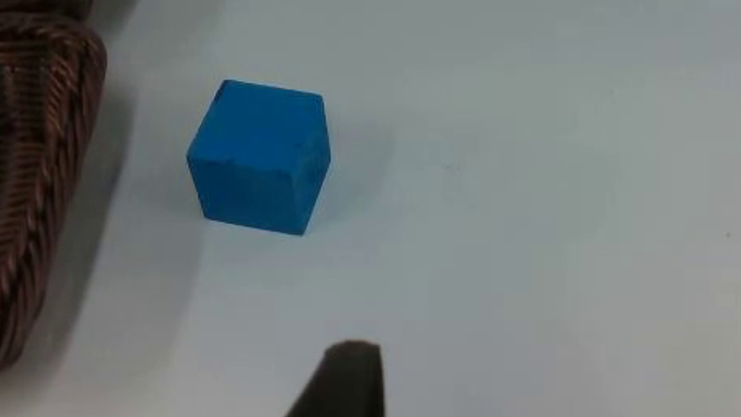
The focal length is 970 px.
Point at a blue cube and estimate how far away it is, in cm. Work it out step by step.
Location: (259, 155)
Edge pixels: (246, 225), (271, 85)
Size in the image = sqrt((271 - 246)^2 + (225 - 85)^2) = 142 px
True size ≈ 6.8 cm
Distance = focal length * true size / size in the image = 970 * 6.8 / 142 = 46.5 cm
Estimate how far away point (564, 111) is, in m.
0.52
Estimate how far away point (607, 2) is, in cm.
57.0
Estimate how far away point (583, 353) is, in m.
0.43
